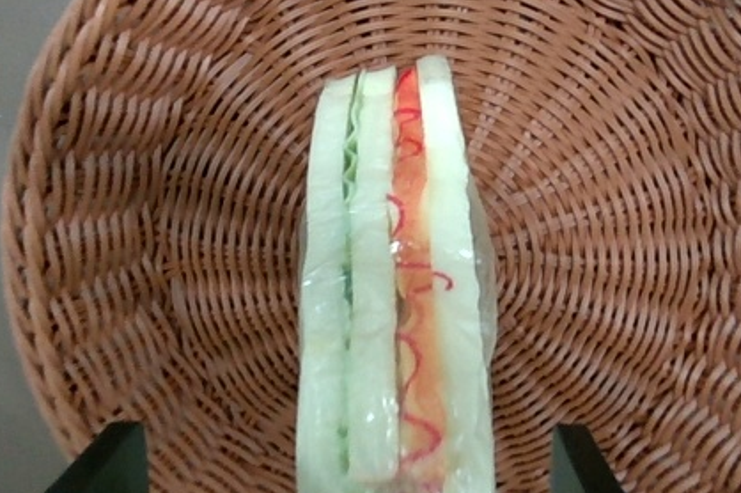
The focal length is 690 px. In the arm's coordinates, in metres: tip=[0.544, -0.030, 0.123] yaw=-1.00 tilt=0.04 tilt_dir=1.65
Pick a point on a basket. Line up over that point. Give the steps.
Basket: pixel (667, 125)
Spot straight below the gripper: (355, 428)
Gap right in the picture ~ 0.109 m
Gap up in the picture ~ 0.069 m
Picture right, in the arm's axes = (cos(yaw), sin(yaw)) = (cos(-1.00), sin(-1.00)) = (0.540, -0.841)
Picture up, in the arm's axes = (-sin(yaw), cos(yaw)) = (0.841, 0.540)
Move = gap right * picture right + gap up * picture up = 0.109 * (0.540, -0.841) + 0.069 * (0.841, 0.540) = (0.117, -0.054) m
Target = tip + move = (0.544, -0.030) + (0.117, -0.054) = (0.661, -0.084) m
Length of the move = sqrt(0.117**2 + (-0.054)**2) = 0.129 m
Lined up before the move (within 0.02 m)? 0.129 >= 0.02, so no
